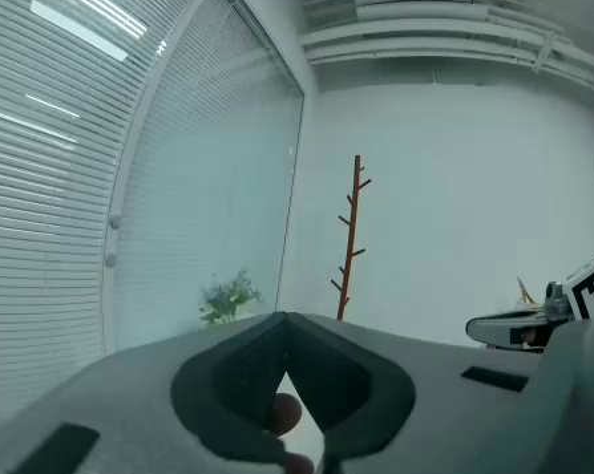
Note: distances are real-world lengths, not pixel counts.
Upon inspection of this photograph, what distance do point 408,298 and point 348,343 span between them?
1.500 m

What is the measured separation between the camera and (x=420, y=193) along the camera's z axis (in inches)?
52.57

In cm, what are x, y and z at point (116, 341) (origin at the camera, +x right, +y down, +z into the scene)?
(-53.0, 33.2, 44.0)

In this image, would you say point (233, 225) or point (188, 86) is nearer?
point (188, 86)

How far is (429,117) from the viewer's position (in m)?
1.340

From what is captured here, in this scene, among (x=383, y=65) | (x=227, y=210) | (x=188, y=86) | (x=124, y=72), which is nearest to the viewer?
(x=124, y=72)

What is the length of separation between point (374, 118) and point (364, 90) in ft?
1.110

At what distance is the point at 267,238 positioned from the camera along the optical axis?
4.014ft

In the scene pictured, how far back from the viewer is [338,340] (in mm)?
80

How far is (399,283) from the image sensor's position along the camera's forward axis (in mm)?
1332

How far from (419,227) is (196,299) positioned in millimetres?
1439

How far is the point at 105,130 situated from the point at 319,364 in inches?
26.36

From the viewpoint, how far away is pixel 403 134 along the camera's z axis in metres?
1.397

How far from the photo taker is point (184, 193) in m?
0.646

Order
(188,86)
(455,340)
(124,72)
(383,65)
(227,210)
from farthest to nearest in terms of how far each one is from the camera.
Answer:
(383,65), (455,340), (227,210), (188,86), (124,72)

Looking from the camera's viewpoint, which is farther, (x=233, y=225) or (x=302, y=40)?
(x=302, y=40)

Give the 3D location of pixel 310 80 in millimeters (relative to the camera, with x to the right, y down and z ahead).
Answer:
(141, -1424, 1510)

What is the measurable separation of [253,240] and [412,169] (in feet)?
4.170

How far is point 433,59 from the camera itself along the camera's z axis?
133.3 centimetres

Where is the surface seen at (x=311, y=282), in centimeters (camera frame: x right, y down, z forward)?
(10.8, 33.2, 146.0)

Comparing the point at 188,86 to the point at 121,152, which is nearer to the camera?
the point at 121,152

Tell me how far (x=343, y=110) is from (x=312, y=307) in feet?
5.440

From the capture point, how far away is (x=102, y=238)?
404mm
